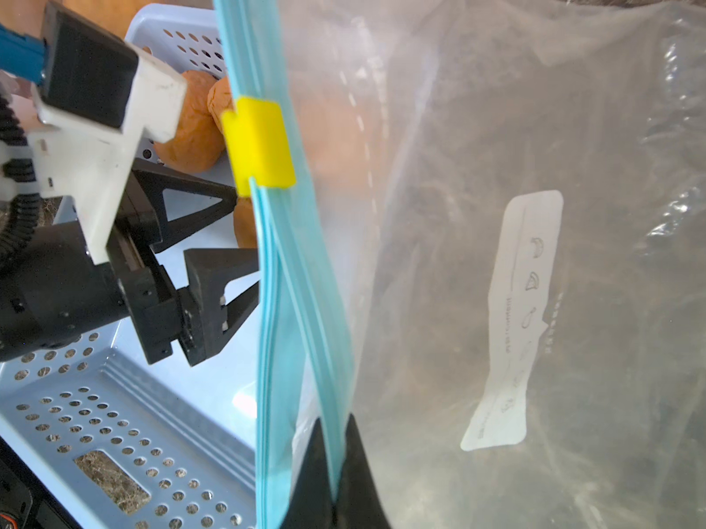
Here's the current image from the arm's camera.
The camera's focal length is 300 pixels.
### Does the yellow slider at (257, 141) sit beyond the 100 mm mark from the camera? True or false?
false

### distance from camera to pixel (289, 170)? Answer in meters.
Roughly 0.070 m.

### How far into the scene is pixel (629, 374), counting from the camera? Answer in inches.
About 7.7 in.

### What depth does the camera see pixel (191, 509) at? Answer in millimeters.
It's about 221 mm away.

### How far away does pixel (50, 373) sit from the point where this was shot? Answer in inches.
Close to 9.9 in.

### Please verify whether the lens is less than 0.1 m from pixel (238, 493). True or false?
false

